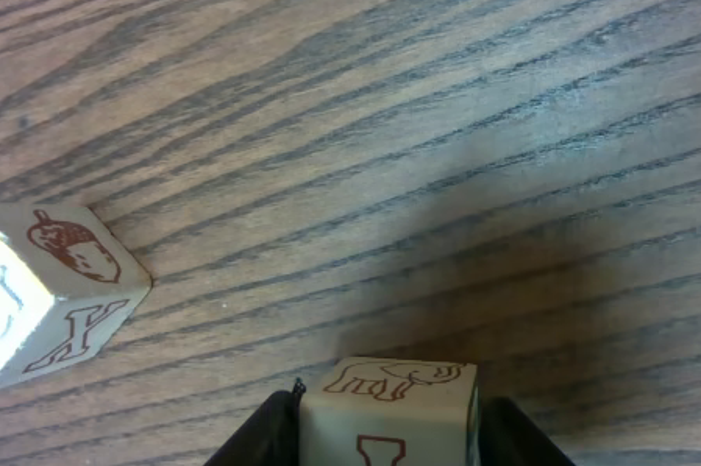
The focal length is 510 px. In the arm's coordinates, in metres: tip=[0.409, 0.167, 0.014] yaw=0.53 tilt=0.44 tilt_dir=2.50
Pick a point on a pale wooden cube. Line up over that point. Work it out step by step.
Pale wooden cube: pixel (28, 284)
Going straight down, the gripper lands at: (403, 422)
Gap right in the picture ≈ -0.075 m
Gap up in the picture ≈ 0.024 m
Picture right, in the arm's axes = (cos(yaw), sin(yaw)) = (cos(0.53), sin(0.53)) = (0.863, 0.506)
Picture up, in the arm's axes = (-sin(yaw), cos(yaw)) = (-0.506, 0.863)
Move = gap right × picture right + gap up × picture up = -0.075 × (0.863, 0.506) + 0.024 × (-0.506, 0.863) = (-0.077, -0.017) m
New position = tip + move = (0.409, 0.167) + (-0.077, -0.017) = (0.332, 0.150) m
Distance to move = √((-0.077)² + (-0.017)²) = 0.079 m
Lined up before moving (within 0.02 m)? 0.079 ≥ 0.02, so no
